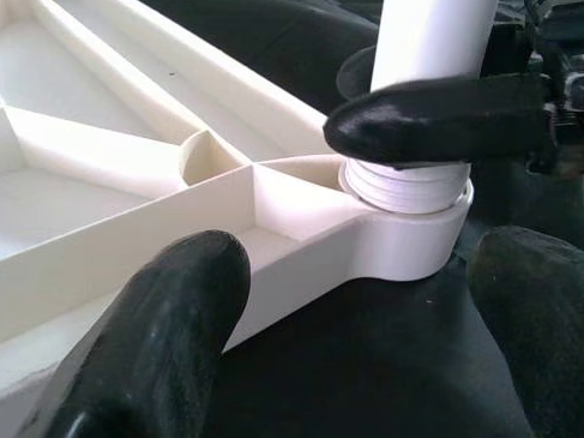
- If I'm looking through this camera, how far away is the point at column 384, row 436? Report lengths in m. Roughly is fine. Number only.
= 0.14
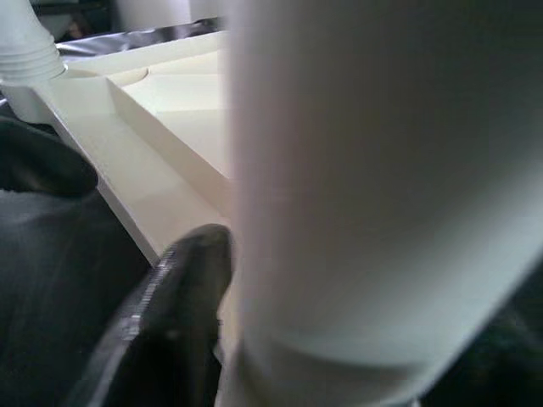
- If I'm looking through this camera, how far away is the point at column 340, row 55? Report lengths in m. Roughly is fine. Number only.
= 0.05
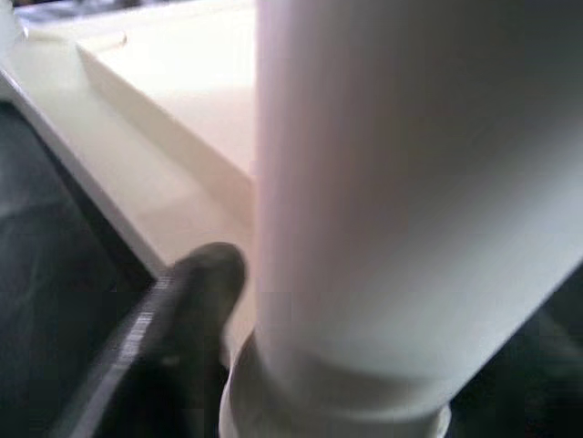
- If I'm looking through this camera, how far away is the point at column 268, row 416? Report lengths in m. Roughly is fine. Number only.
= 0.06
